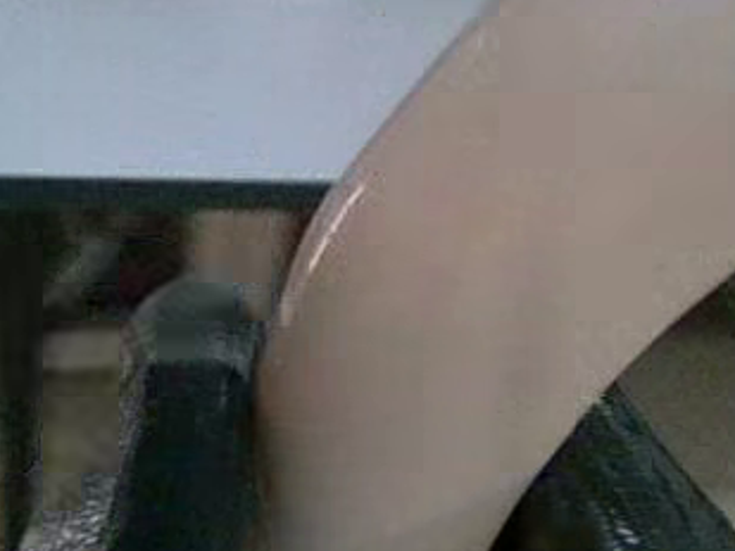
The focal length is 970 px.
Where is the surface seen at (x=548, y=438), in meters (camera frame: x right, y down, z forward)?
(0.011, 0.010, 0.063)

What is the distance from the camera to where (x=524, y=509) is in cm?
6.4

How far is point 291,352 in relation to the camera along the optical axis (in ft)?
0.218

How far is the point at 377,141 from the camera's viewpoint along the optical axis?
66mm

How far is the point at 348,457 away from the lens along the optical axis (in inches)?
2.53

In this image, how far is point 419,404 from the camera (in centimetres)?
6.2

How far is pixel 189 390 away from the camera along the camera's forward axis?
66 millimetres

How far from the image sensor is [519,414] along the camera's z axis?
0.202 ft

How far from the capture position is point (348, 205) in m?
0.064

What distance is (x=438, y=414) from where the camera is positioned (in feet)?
0.202

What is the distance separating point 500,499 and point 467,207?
0.065ft

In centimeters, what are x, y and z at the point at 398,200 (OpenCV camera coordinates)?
(0.2, -0.5, 6.1)

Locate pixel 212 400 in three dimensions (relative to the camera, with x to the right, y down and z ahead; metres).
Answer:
(-0.011, 0.009, 0.065)
